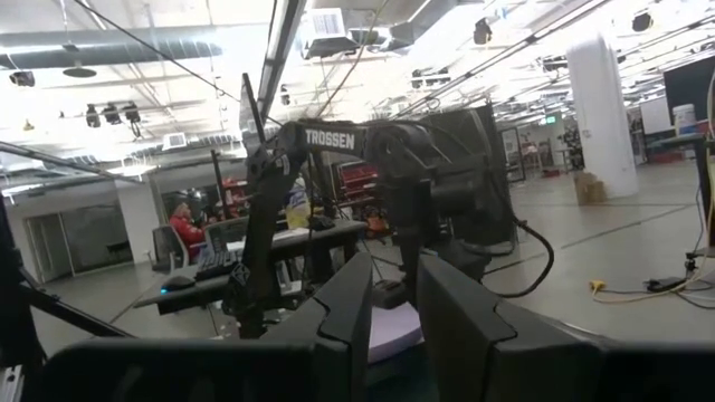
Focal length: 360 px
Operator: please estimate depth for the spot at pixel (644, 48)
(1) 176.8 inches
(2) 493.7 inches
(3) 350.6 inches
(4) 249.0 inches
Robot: 1
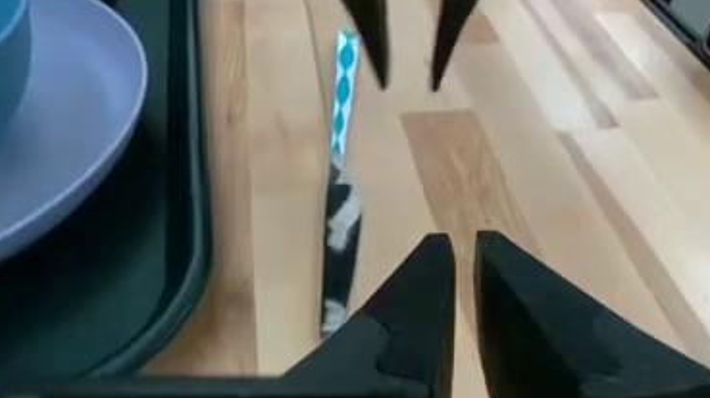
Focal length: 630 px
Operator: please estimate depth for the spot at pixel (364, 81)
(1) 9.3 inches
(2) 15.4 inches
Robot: 2
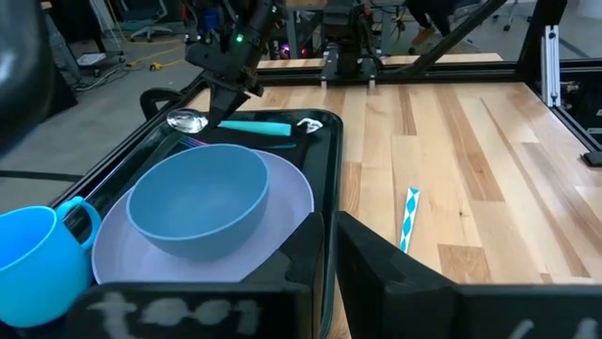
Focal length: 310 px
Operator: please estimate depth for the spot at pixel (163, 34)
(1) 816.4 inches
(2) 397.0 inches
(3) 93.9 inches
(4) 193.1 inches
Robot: 4
